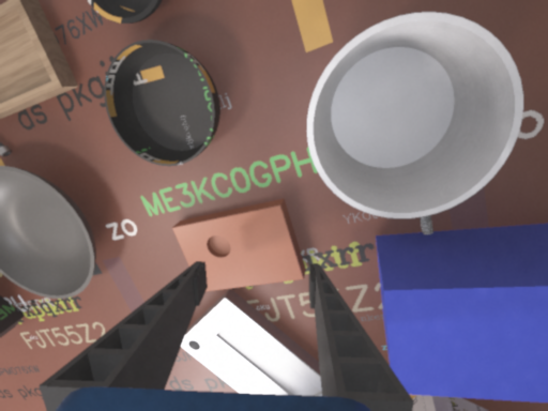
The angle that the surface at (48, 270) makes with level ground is 36 deg.
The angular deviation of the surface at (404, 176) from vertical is 7 deg.
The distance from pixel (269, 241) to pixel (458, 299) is 11 centimetres.
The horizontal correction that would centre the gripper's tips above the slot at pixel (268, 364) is 10 centimetres.
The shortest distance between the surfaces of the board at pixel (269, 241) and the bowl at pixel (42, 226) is 6 centimetres.
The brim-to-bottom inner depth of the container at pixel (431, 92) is 6 centimetres.
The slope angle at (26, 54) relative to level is 0 deg.
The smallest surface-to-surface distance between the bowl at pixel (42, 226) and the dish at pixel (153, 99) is 7 centimetres.
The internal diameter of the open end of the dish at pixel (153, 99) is 6 centimetres.
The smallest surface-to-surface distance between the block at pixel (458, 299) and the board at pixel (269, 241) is 5 centimetres.
